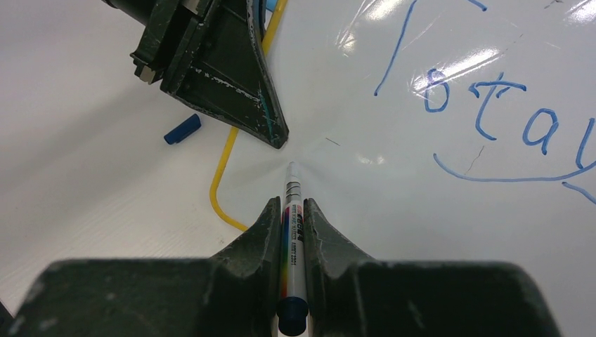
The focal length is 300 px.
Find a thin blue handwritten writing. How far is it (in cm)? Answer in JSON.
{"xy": [530, 143], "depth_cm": 19.2}
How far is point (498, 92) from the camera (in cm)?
18.6
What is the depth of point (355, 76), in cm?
20.3
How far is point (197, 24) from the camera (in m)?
0.17
